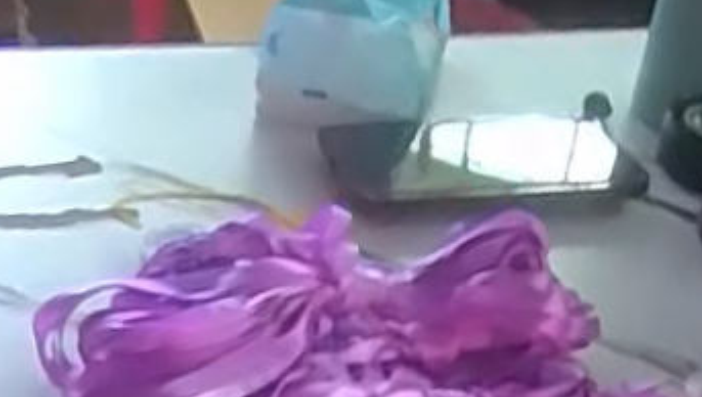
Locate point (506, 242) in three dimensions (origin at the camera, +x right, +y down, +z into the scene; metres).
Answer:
(0.065, 0.019, 0.532)

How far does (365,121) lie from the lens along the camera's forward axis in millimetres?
705

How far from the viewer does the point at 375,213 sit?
0.651m

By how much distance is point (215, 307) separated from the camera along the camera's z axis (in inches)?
19.38

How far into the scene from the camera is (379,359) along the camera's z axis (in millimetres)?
509

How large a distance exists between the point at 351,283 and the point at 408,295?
26mm

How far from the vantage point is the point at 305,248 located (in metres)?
0.529

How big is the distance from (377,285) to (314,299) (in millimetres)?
39

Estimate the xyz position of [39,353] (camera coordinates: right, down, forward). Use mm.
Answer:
(-128, 63, 509)

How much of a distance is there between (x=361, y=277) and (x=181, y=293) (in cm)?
7.8

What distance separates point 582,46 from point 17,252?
0.437 meters

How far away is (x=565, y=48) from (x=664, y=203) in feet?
0.646

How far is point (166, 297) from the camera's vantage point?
50.3 cm

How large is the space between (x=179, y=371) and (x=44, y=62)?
1.150 ft

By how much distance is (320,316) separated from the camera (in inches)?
20.09

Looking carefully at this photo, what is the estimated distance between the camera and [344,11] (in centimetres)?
69.6

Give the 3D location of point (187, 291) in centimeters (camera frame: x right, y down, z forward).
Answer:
(-6.6, 3.8, 50.5)

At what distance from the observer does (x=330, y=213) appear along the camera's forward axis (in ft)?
1.734
